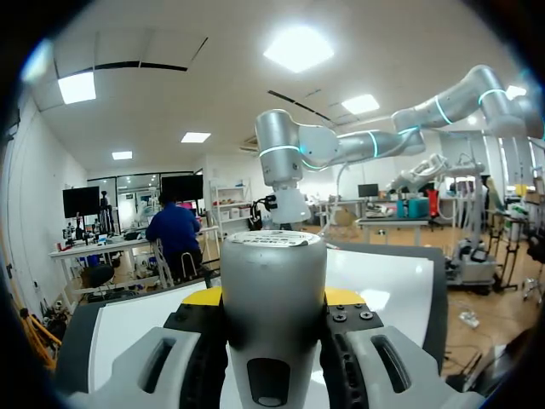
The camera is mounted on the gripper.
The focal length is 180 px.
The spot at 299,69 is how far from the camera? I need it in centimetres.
The camera is 171 centimetres from the spot at 299,69.

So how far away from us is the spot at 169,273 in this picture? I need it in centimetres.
I'd say 172 centimetres.

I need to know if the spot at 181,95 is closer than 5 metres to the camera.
Yep

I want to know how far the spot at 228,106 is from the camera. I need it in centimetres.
About 256 centimetres from the camera.

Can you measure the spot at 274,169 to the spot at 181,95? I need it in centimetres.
I get 263 centimetres.

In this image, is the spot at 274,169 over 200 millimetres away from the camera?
Yep

